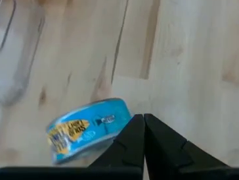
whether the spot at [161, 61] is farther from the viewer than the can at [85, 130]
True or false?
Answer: true
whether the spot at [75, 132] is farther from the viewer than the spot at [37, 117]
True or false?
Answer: false
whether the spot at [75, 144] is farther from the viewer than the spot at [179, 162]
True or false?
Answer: true
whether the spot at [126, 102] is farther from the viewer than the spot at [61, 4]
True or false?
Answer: false
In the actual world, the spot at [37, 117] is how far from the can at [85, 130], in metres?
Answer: 0.119 metres
